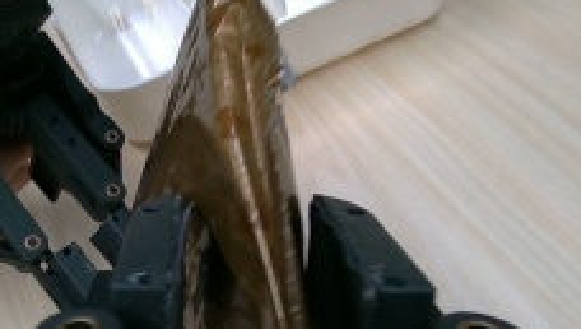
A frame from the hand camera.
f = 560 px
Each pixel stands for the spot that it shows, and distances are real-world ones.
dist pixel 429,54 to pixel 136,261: 30.2cm
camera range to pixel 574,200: 27.2cm
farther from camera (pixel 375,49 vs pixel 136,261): pixel 375,49
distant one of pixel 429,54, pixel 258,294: pixel 429,54
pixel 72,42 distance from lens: 33.3cm
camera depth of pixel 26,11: 17.2cm
